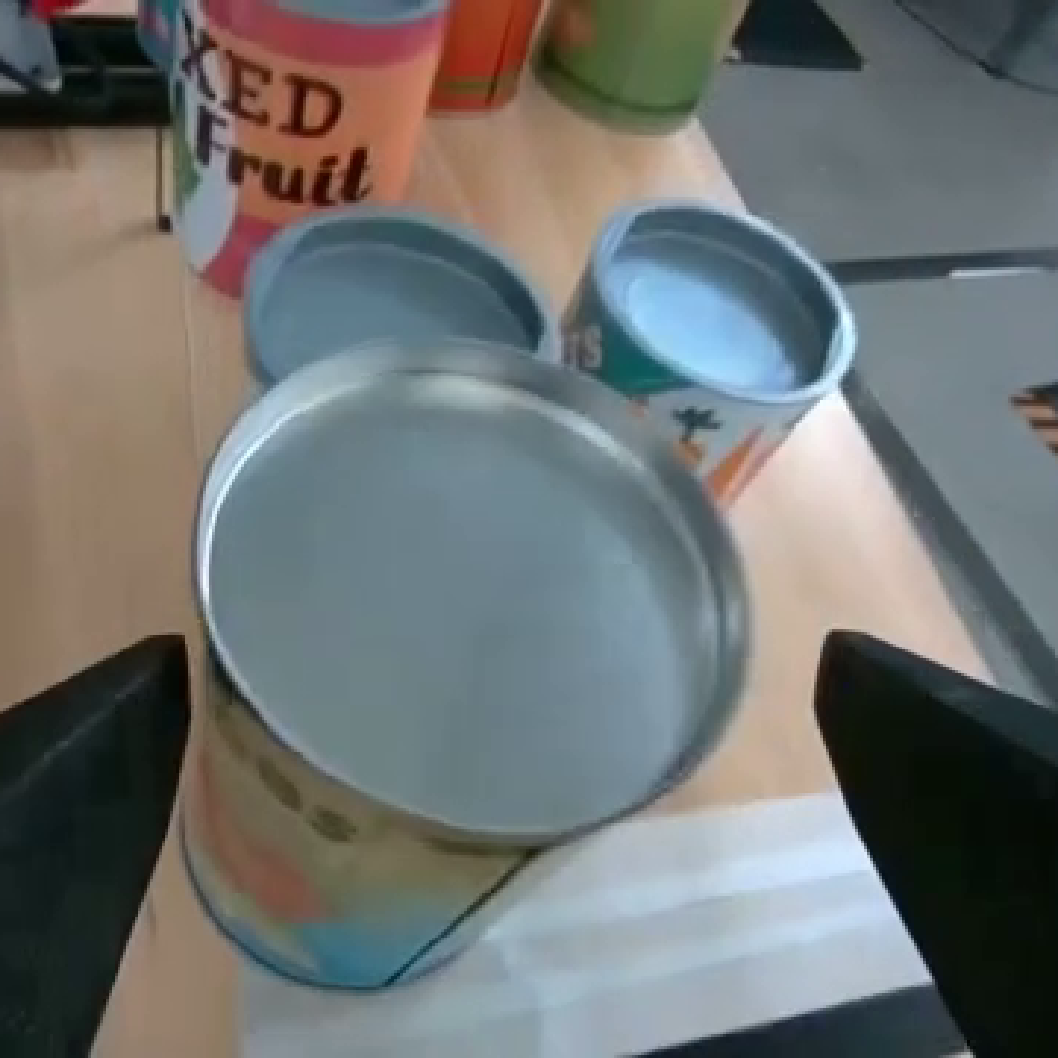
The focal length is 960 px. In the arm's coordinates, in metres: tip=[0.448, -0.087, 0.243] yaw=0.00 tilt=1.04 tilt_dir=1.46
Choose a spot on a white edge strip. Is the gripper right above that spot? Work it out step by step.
White edge strip: at (683, 909)
Going straight down, the gripper lands at: (528, 693)
Gap right in the image ≈ 0.058 m
Gap up in the image ≈ 0.007 m (as if seen from straight overhead; perspective puts the point's pixel below the landing spot)
Image right, in the arm's axes = (cos(yaw), sin(yaw)) = (cos(0.00), sin(0.00)) = (1.000, 0.000)
Image up, in the arm's axes = (-sin(yaw), cos(yaw)) = (0.000, 1.000)
Move = gap right × image right + gap up × image up = 0.058 × (1.000, 0.000) + 0.007 × (0.000, 1.000) = (0.058, 0.007) m
Target = tip + move = (0.448, -0.087) + (0.058, 0.007) = (0.506, -0.080) m
Length of the move = √(0.058² + 0.007²) = 0.058 m
Lined up (within 0.02 m)? 0.058 ≥ 0.02, so no
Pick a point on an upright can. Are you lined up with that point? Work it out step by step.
Upright can: at (459, 648)
Going straight down, the gripper lands at: (528, 693)
Gap right in the image ≈ -0.009 m
Gap up in the image ≈ 0.002 m
Image right, in the arm's axes = (cos(yaw), sin(yaw)) = (cos(0.00), sin(0.00)) = (1.000, 0.000)
Image up, in the arm's axes = (-sin(yaw), cos(yaw)) = (0.000, 1.000)
Move = gap right × image right + gap up × image up = -0.009 × (1.000, 0.000) + 0.002 × (0.000, 1.000) = (-0.009, 0.002) m
Target = tip + move = (0.448, -0.087) + (-0.009, 0.002) = (0.439, -0.085) m
Length of the move = √((-0.009)² + 0.002²) = 0.009 m
Lined up (within 0.02 m)? 0.009 < 0.02, so yes
